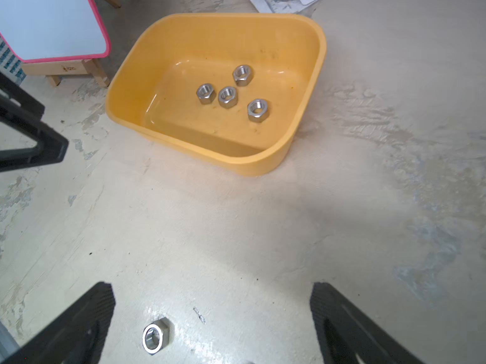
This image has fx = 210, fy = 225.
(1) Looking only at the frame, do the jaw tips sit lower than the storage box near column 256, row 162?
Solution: Yes.
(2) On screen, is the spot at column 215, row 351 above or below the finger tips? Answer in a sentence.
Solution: The spot at column 215, row 351 appears below the finger tips in the picture.
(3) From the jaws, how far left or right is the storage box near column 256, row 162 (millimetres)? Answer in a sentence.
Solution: Compared with the fingertips, the storage box near column 256, row 162 sits off to the side by 36 millimetres right.
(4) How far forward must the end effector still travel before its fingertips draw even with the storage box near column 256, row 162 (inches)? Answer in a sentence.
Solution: To be level with the storage box near column 256, row 162, the gripper must still advance 4.2 inches.
